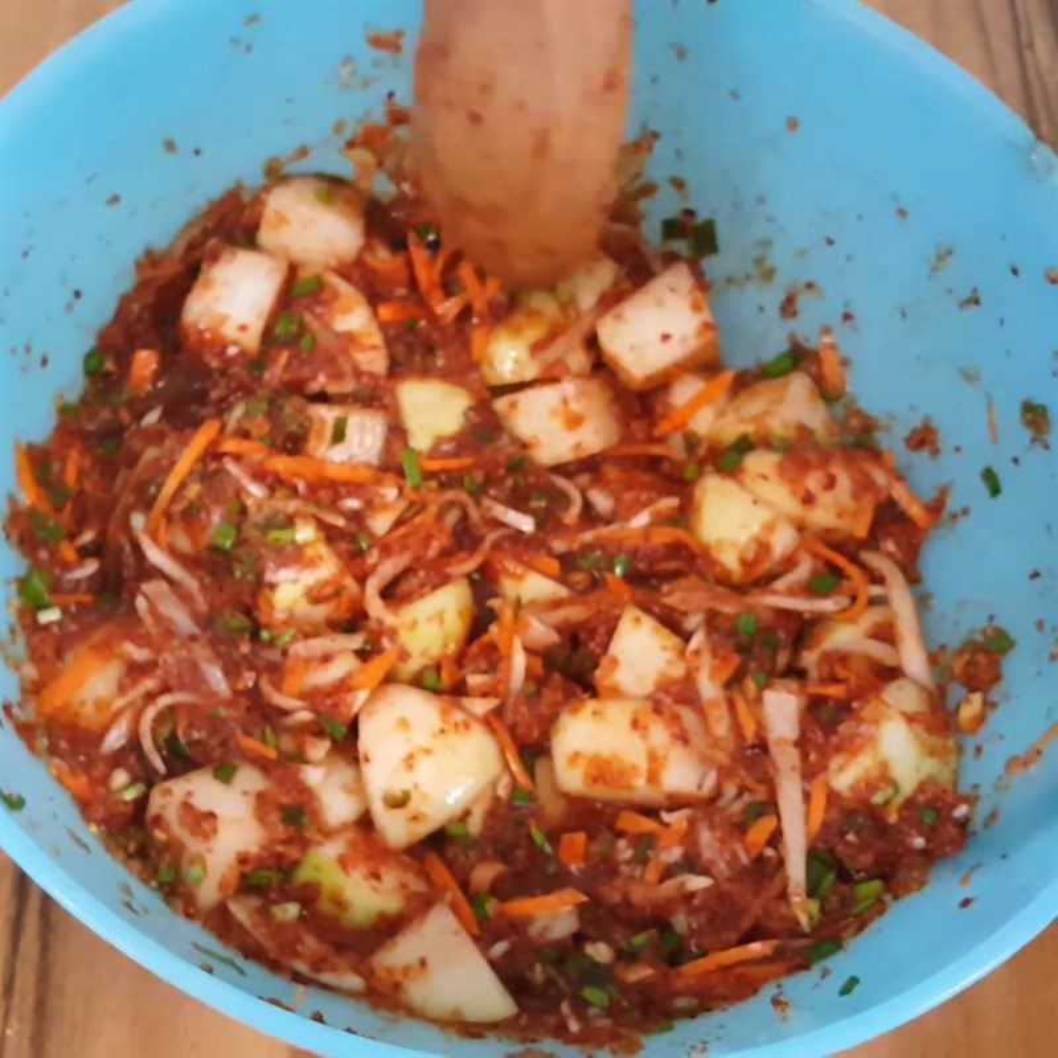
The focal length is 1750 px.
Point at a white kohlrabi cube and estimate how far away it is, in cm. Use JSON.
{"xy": [422, 762], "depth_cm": 40.5}
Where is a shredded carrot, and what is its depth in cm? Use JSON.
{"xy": [322, 470], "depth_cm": 43.0}
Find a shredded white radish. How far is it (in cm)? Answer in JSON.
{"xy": [790, 791], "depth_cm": 41.4}
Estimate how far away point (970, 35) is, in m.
0.490
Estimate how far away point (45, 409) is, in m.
0.420
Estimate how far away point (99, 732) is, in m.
0.409
